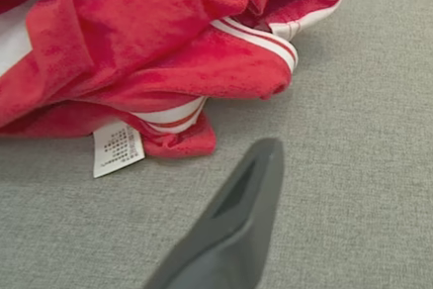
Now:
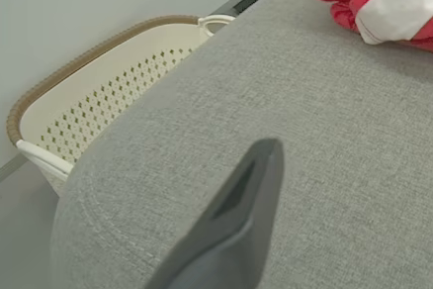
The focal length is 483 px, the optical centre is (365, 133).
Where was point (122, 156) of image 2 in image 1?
out of view
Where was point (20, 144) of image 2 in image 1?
out of view
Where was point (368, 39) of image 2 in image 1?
out of view
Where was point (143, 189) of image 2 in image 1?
out of view
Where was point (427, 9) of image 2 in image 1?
out of view
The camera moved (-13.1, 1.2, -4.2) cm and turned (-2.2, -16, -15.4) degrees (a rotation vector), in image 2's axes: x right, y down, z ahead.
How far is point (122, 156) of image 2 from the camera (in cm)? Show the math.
Same point in image 1: out of view, so can't triangulate
Estimated depth ~ 26.7 cm
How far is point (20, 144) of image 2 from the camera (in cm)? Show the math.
Same point in image 1: out of view, so can't triangulate
Estimated depth ~ 47.9 cm
